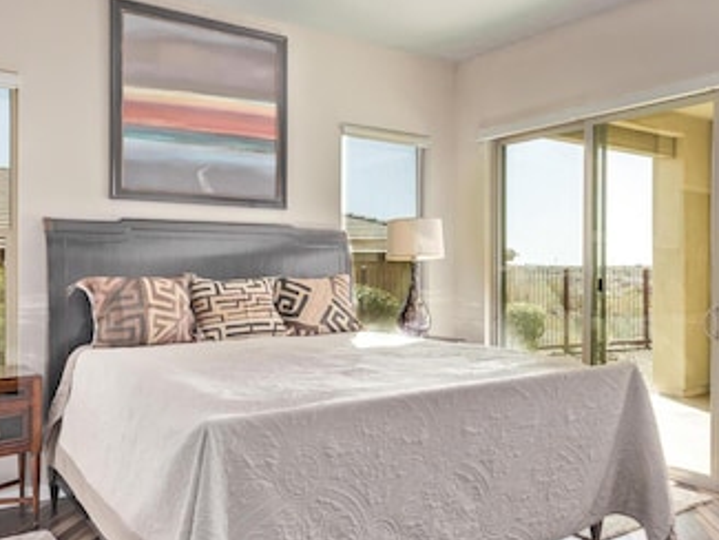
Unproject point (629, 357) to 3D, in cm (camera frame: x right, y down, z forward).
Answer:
(172, 56, 420)

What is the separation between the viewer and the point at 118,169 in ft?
11.9

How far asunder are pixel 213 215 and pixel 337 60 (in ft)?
4.84

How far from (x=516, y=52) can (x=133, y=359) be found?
11.6 ft

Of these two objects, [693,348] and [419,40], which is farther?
[419,40]

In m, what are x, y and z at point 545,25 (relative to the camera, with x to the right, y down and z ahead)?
(1.24, -1.64, 4.42)

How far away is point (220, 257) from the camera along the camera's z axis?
12.8 feet

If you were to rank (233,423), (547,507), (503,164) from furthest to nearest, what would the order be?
(503,164) > (547,507) > (233,423)

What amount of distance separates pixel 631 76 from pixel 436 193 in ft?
5.43

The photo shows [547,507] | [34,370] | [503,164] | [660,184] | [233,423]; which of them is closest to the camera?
[233,423]

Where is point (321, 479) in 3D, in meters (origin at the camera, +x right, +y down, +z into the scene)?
(-0.11, 0.60, 1.84)

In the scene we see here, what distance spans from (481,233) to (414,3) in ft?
6.08

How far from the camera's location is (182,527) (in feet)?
5.30

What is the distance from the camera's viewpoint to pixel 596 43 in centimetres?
420

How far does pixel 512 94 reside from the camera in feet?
15.7

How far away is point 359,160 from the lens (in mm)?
4756

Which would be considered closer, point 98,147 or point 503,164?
point 98,147

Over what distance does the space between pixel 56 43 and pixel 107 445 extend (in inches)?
89.2

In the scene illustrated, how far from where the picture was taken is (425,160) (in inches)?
202

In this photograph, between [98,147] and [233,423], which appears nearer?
[233,423]

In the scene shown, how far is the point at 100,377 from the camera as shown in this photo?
2.68m

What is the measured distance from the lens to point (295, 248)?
13.8 feet

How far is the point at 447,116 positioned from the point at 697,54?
1.95 m
